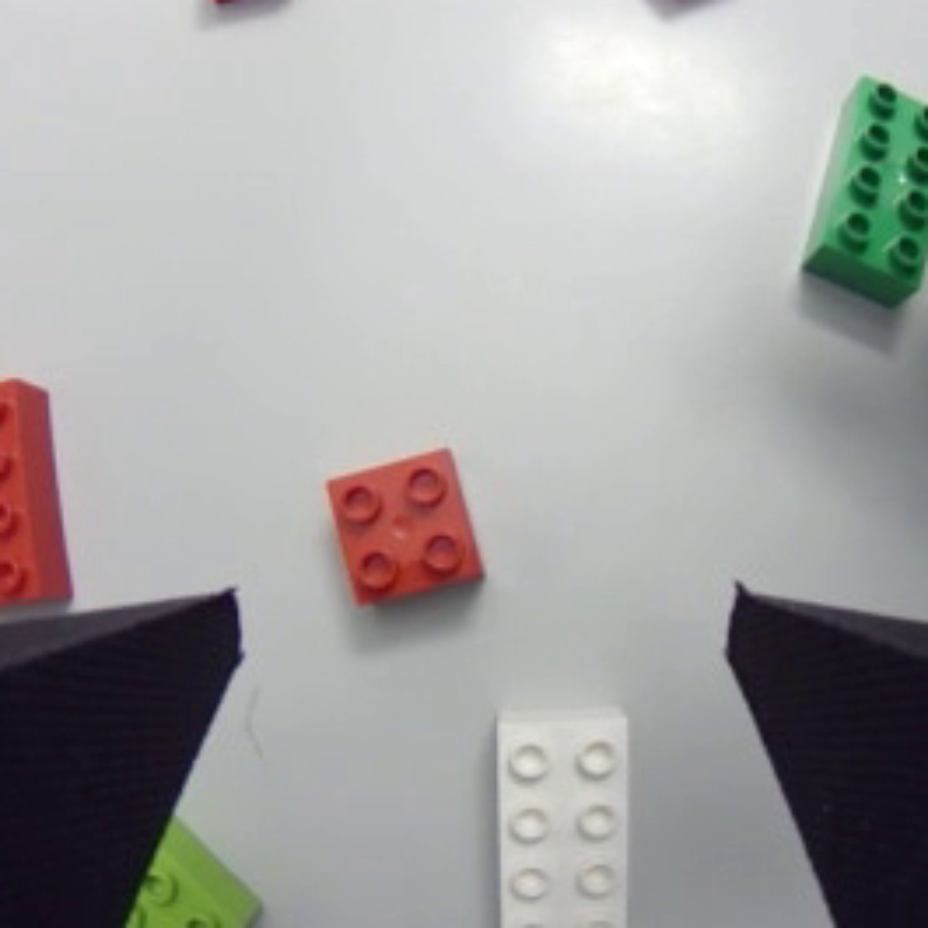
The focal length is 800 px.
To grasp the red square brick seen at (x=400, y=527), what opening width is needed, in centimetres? Best guess: 3.1 centimetres.
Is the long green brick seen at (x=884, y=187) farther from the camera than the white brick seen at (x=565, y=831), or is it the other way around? The long green brick, I'd say.
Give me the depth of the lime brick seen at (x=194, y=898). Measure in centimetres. Estimated at 16.9 centimetres.
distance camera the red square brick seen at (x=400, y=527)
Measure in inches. Roughly 7.3 inches from the viewpoint.
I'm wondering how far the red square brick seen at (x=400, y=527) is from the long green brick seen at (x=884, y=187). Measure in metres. About 0.161 metres apart.
